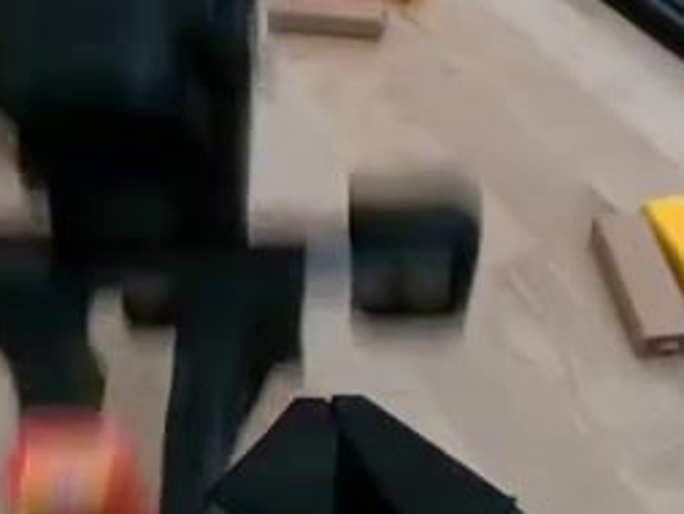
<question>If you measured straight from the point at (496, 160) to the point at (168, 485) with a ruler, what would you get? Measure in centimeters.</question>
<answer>approx 32.6 cm</answer>
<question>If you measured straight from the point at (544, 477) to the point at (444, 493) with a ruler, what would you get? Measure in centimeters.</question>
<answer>approx 29.5 cm</answer>
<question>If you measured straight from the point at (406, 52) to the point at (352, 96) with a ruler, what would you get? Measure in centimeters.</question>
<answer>approx 5.4 cm</answer>
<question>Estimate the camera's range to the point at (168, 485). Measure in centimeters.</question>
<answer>Its depth is about 20.1 cm.</answer>
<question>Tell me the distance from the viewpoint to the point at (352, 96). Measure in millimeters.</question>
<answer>Around 527 mm.</answer>
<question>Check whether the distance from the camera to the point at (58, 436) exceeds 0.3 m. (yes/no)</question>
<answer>no</answer>
